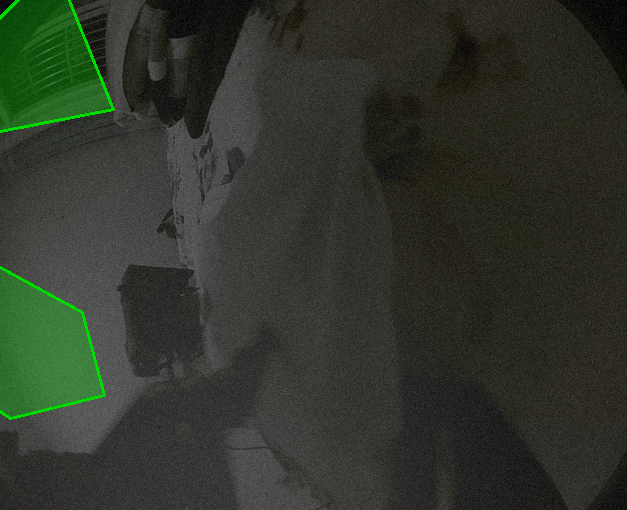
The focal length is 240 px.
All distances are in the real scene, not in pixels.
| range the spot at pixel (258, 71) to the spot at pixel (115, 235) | 2.118 metres |
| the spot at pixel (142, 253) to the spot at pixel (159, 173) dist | 0.708 metres |
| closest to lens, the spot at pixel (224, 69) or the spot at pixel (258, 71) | The spot at pixel (258, 71) |
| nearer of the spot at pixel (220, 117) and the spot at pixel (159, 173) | The spot at pixel (220, 117) |
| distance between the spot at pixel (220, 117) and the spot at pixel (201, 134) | 0.115 metres |
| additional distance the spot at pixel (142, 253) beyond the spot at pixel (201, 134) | 1.390 metres |
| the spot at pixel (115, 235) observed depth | 1.512 metres |
